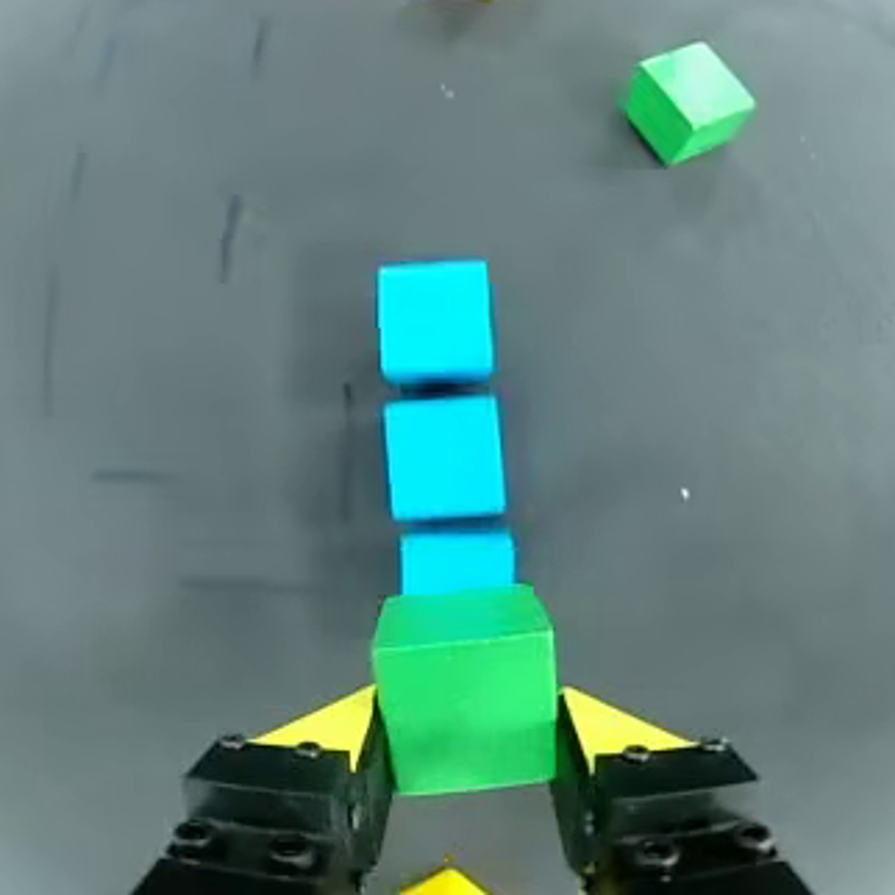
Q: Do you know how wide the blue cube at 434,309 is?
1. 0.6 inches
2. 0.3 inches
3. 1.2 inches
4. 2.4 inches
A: 3.
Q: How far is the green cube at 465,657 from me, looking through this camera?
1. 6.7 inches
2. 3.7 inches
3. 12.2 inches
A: 2.
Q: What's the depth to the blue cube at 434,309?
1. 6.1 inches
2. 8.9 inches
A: 1.
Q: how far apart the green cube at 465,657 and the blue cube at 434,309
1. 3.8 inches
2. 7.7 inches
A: 1.
